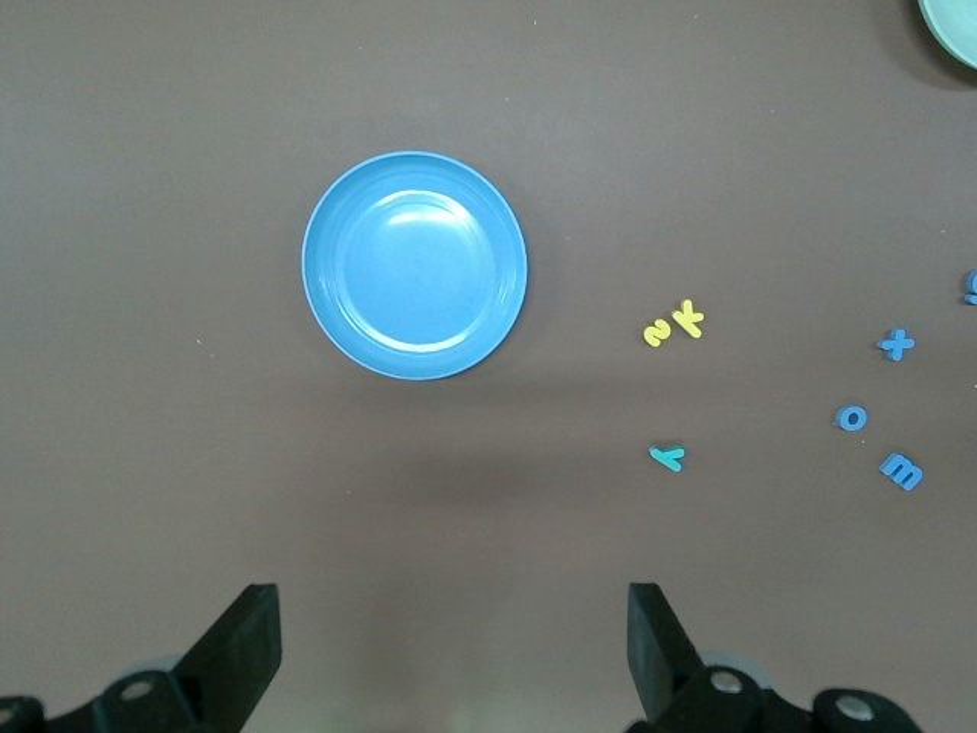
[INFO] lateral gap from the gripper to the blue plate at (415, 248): 6 cm left
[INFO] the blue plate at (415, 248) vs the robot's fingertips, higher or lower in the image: higher
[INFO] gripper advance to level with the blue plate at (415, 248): 38 cm
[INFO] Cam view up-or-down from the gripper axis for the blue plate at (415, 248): up
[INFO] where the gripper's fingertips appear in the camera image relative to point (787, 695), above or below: above
